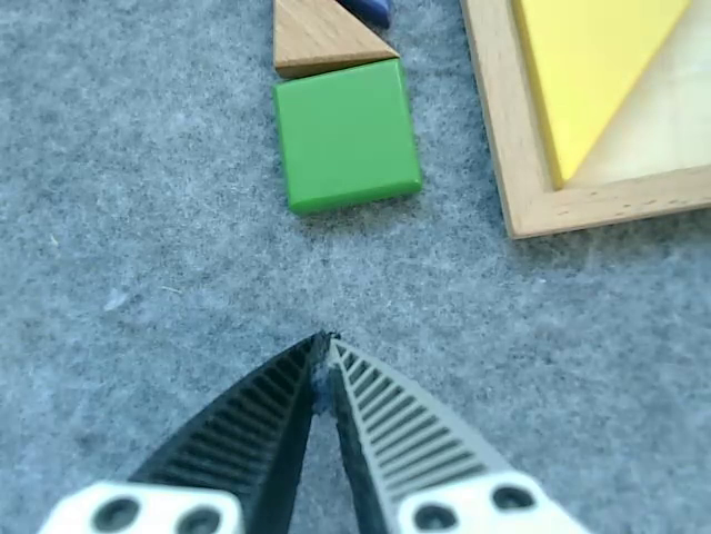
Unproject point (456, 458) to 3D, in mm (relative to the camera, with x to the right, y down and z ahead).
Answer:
(17, 32, 84)

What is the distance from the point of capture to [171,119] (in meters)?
0.146

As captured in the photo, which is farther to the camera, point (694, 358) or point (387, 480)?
point (694, 358)

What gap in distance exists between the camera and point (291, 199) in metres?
0.129

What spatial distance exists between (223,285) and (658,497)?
0.395 ft

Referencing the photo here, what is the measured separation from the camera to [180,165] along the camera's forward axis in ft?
0.471

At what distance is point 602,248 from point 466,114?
0.049 meters

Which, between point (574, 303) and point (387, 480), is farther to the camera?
point (574, 303)

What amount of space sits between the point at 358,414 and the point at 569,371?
0.060 metres

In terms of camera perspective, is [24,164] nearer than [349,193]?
No

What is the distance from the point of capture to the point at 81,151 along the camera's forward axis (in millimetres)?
148

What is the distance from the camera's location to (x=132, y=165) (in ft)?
0.478

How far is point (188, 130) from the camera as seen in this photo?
0.474 ft

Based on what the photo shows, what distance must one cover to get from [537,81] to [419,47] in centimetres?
3.5

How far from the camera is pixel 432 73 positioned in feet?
0.450

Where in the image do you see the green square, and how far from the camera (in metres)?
(347, 134), 0.129 metres

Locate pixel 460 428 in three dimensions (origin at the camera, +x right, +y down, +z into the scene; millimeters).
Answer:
(19, 29, 90)

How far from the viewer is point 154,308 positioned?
0.140 meters
